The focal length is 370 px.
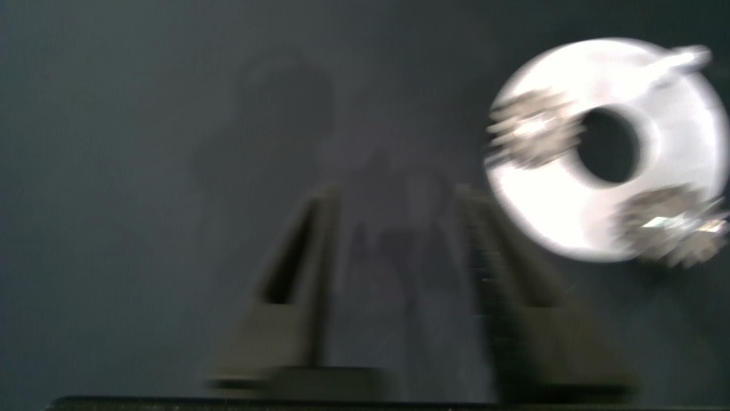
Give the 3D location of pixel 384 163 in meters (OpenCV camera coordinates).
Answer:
(0.013, -0.026, 0.237)

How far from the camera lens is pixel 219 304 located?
238 millimetres

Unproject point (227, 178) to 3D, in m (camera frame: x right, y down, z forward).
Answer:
(-0.090, -0.017, 0.242)

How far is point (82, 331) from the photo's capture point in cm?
24.2

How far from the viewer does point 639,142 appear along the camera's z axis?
22.7 cm

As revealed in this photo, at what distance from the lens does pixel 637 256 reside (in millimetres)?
222

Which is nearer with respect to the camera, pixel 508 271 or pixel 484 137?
pixel 508 271

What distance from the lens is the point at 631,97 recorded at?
226mm

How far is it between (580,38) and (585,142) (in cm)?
6.8

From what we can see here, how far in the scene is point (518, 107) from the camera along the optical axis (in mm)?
229

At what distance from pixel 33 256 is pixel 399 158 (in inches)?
9.97

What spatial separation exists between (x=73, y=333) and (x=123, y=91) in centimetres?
16.5

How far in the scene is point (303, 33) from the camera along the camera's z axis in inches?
9.68

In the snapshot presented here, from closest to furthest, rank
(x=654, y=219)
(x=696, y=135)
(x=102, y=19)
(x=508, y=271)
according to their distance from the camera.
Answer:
(x=508, y=271) < (x=654, y=219) < (x=696, y=135) < (x=102, y=19)

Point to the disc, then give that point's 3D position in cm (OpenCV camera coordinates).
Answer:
(674, 136), at (18.9, -4.2, 22.4)

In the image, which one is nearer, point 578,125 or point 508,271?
point 508,271

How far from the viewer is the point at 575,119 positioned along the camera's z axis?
0.230 metres
